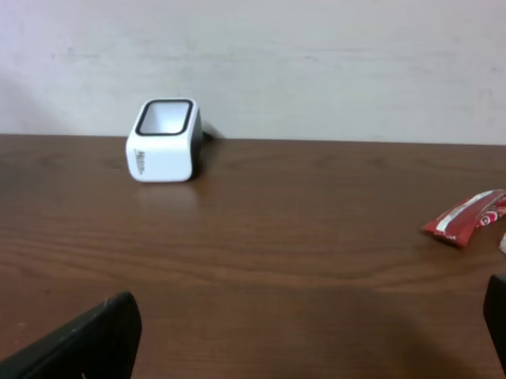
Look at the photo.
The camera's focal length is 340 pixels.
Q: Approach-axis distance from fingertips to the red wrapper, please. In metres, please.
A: 0.266 metres
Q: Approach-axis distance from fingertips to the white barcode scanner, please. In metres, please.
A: 0.376 metres
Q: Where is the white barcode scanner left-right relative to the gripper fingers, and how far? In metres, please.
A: Left: 0.187 metres
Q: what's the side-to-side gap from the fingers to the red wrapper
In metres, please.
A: Right: 0.195 metres
